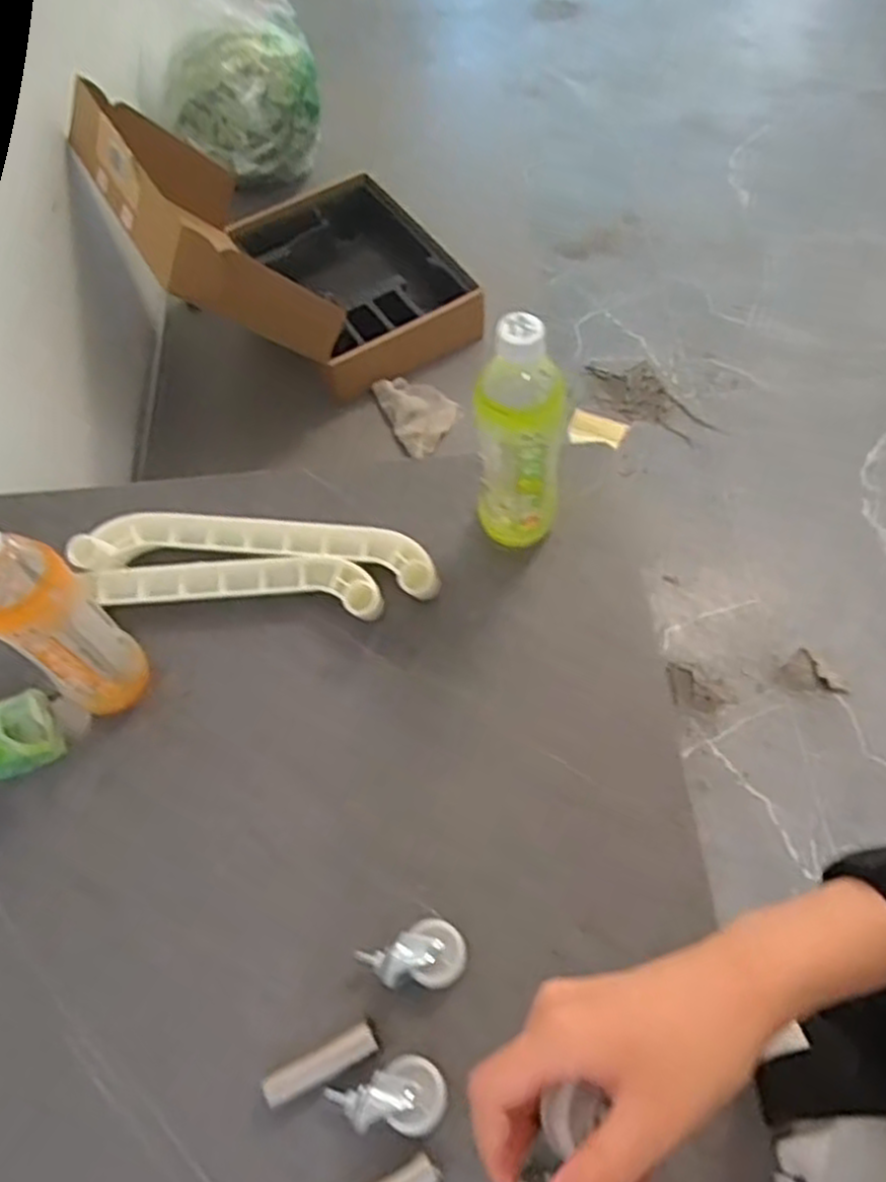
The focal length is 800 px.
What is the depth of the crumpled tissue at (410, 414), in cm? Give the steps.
Edges: (383, 380), (424, 458)
Physical size ≈ 12.5 cm
Apparent size = √((424 − 383)² + (458 − 380)²) = 88 px
Depth = focal length × physical size / apparent size = 800 × 12.5 / 88 = 113.6 cm
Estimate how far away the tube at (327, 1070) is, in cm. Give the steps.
Edges: (264, 1099), (376, 1035)
Physical size ≈ 8.0 cm
Apparent size = √((376 − 264)² + (1099 − 1035)²) = 129 px
Depth = focal length × physical size / apparent size = 800 × 8.0 / 129 = 49.6 cm
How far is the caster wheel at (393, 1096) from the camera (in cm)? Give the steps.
Edges: (324, 1096), (448, 1096)
Physical size ≈ 7.5 cm
Apparent size = 448 − 324 = 124 px
Depth = focal length × physical size / apparent size = 800 × 7.5 / 124 = 48.4 cm
